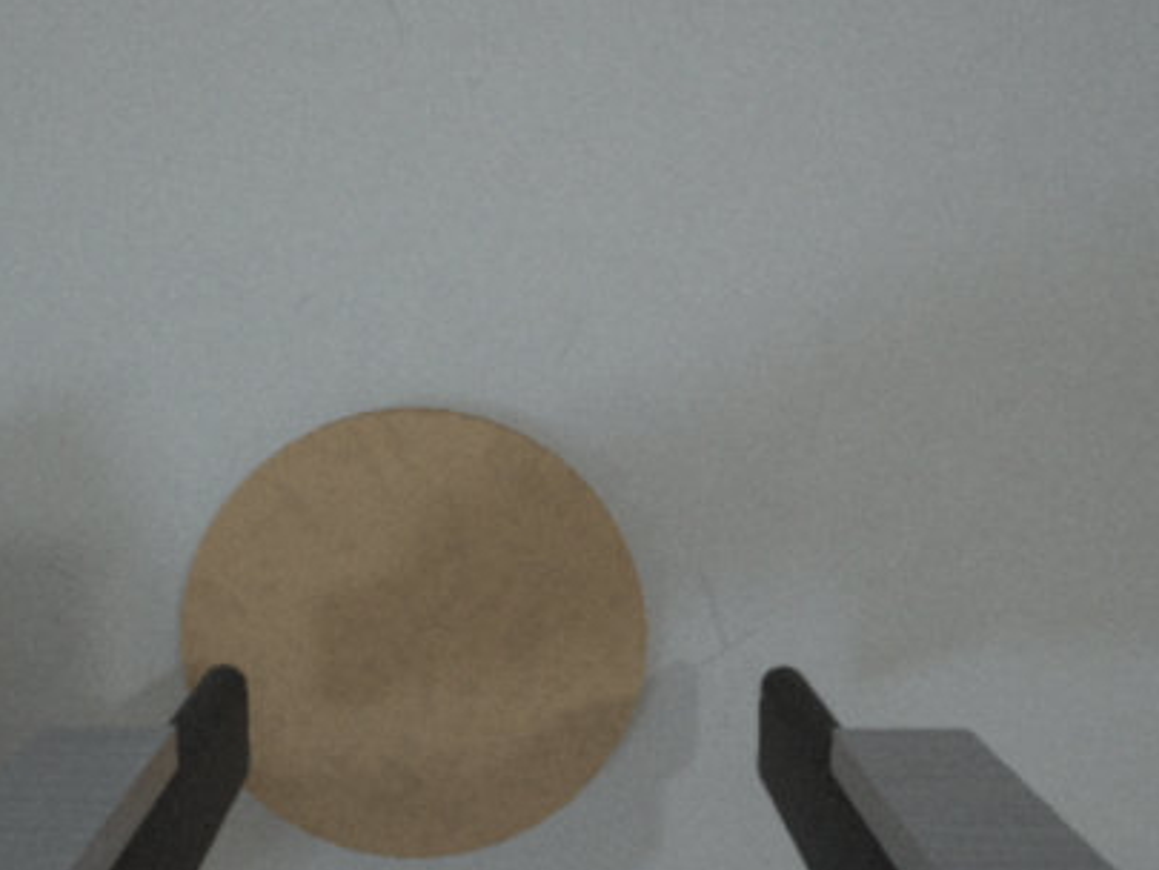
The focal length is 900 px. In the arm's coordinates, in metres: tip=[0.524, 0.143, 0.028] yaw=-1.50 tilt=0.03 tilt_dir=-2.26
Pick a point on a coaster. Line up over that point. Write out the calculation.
Coaster: at (419, 631)
Spot straight below the gripper: (501, 678)
Offset right in the image ≈ -0.015 m
Offset up in the image ≈ 0.009 m
Image right, in the arm's axes = (cos(yaw), sin(yaw)) = (cos(-1.50), sin(-1.50)) = (0.071, -0.997)
Image up, in the arm's axes = (-sin(yaw), cos(yaw)) = (0.997, 0.071)
Move = offset right * image right + offset up * image up = -0.015 * (0.071, -0.997) + 0.009 * (0.997, 0.071) = (0.008, 0.016) m
Goal = tip + move = (0.524, 0.143) + (0.008, 0.016) = (0.532, 0.159) m
Length of the move = sqrt(0.008^2 + 0.016^2) = 0.018 m
Lined up already (within 0.02 m)? 0.018 < 0.02, so yes
